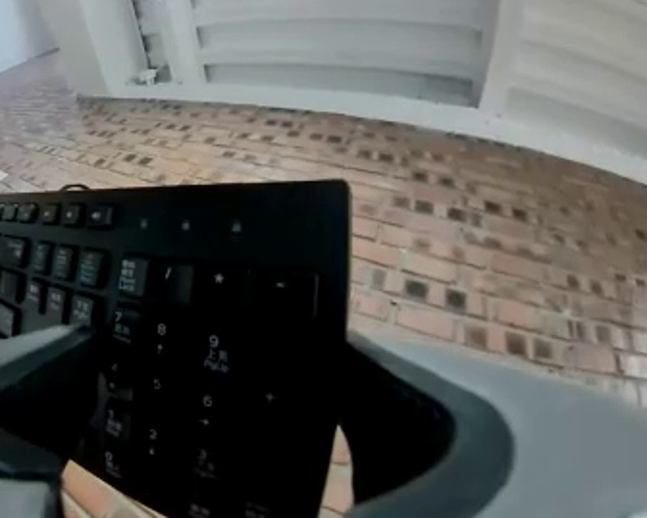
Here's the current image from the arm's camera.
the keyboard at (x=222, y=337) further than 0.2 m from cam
no

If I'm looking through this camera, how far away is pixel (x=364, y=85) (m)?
1.386 m

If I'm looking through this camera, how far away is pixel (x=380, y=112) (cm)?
109.3 cm

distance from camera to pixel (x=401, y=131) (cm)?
100.4 cm

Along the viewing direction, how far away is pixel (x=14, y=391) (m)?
0.048 m

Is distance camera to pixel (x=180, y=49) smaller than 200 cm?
yes

